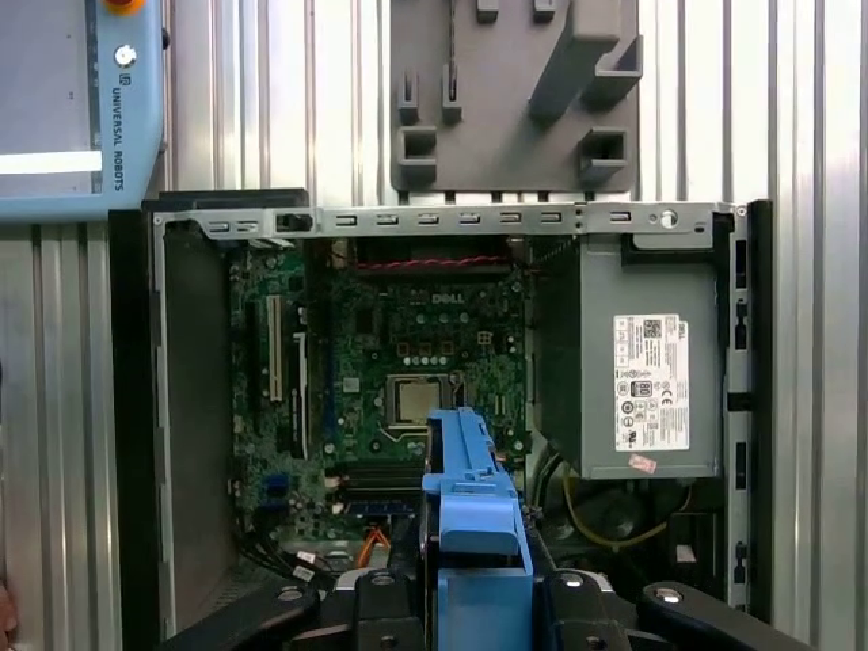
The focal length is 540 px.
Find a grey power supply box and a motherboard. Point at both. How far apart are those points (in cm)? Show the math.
Grey power supply box: pixel (651, 368), depth ≈ 30.4 cm
Motherboard: pixel (395, 341), depth ≈ 44.5 cm
Offset across the image ≈ 15.5 cm
Depth offset = 44.5 - 30.4 = 14.1 cm
Total distance = √(offset across the image² + depth offset²) = √(15.5² + 14.1²) = 21.0 cm
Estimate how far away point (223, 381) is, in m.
0.423
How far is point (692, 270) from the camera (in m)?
0.302
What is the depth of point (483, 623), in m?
0.120
